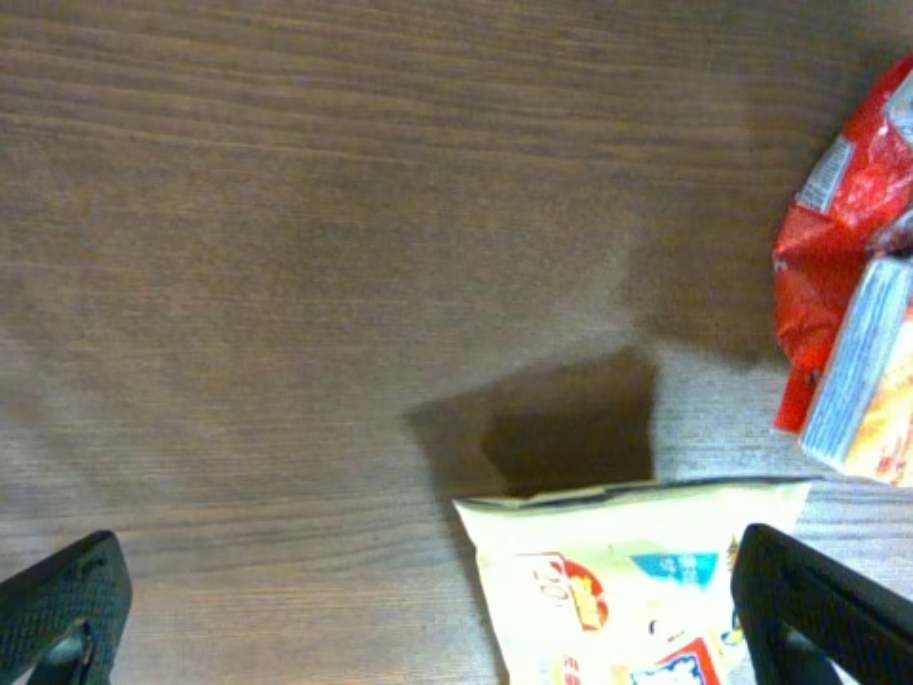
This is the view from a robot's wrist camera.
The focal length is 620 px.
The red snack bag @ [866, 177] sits 23 centimetres from the gripper's fingertips.
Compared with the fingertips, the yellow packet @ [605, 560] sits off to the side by 6 centimetres to the right.
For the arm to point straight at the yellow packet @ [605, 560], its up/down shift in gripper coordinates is 10 centimetres down.
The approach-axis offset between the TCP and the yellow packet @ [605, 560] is 10 centimetres.
